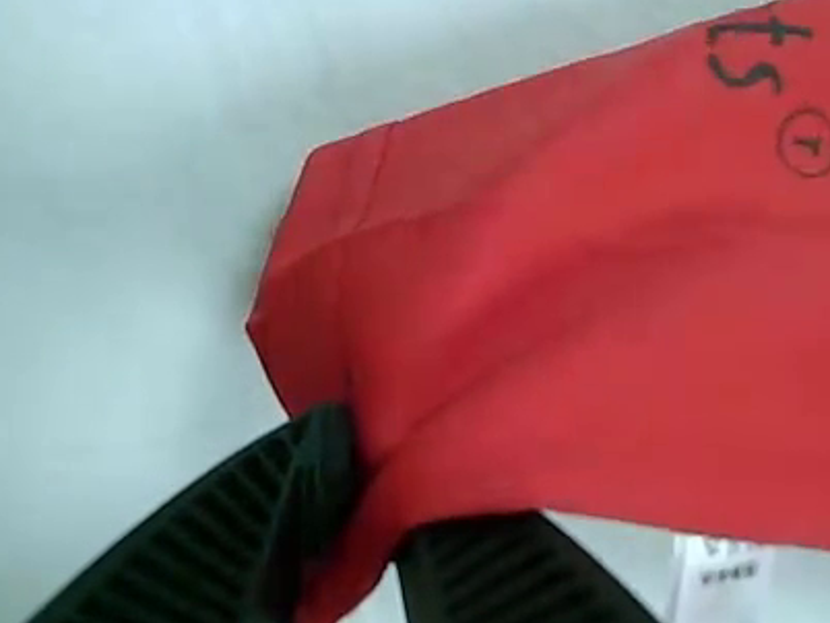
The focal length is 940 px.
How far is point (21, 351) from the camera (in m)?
0.217
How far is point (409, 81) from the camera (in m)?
0.203
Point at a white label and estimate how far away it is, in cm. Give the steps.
Location: (715, 586)
Edges: (673, 590), (763, 602)
Apparent size = √((763 − 673)² + (602 − 590)²) = 91 px
True size ≈ 2.1 cm
Distance = focal length × true size / apparent size = 940 × 2.1 / 91 = 21.7 cm
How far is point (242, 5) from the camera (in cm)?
20.1
